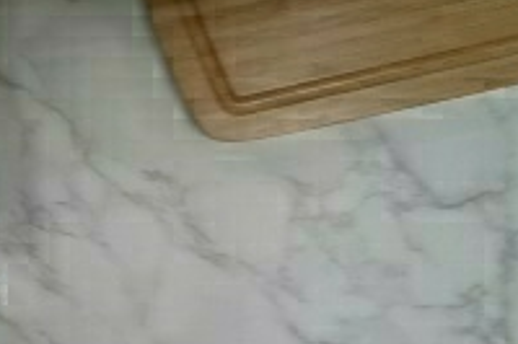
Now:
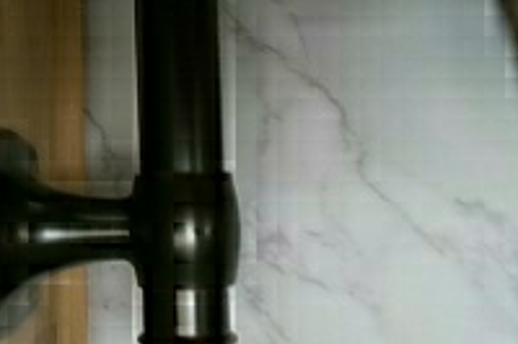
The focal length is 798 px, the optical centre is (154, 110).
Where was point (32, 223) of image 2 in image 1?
out of view
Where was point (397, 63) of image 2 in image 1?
[101, 89]
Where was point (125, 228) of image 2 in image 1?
out of view
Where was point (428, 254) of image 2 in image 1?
[131, 207]
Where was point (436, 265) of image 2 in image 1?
[136, 212]
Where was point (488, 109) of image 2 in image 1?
[157, 113]
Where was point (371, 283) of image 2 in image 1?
[99, 229]
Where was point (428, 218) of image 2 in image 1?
[129, 184]
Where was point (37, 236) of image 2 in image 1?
out of view
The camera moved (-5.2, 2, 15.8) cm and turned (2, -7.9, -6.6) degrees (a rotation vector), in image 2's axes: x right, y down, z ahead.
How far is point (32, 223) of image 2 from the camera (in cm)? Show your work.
In image 1: out of view, so can't triangulate
Depth ≈ 19.2 cm
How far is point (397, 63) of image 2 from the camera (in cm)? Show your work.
In image 1: (101, 89)
Lens distortion: small
With the camera's turn undone = (101, 89) rotated by (-2, 7.9, 6.6) degrees = (212, 117)
Parallax in x = 212 - 397 = -185 px
Pixels from centre = 212 - 154 = 58 px
Depth = (focal length * move right - pixels from centre * move ahead) / parallax = (798 * (-5.2) - 58 * 15.8) / (-185) = (-4149.6 - 916.4) / (-185) = -5066 / (-185) = 27.4 cm
